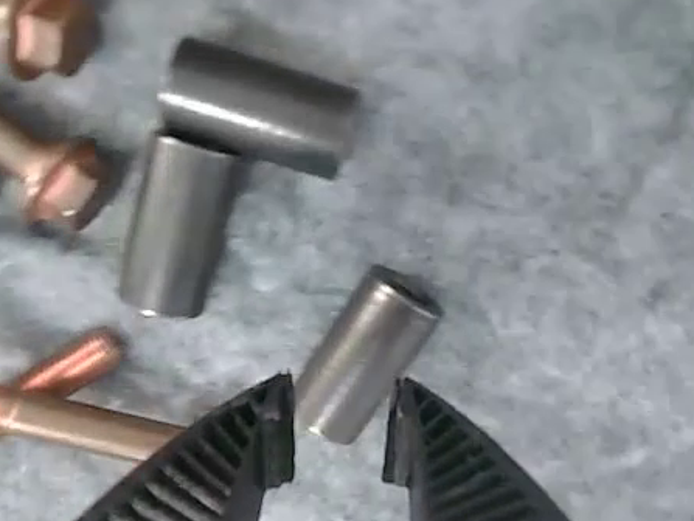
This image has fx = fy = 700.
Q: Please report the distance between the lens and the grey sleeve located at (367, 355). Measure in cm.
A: 14.7 cm
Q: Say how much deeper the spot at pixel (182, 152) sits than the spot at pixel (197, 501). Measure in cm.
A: 3.4 cm
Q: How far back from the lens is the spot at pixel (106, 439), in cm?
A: 14.9 cm
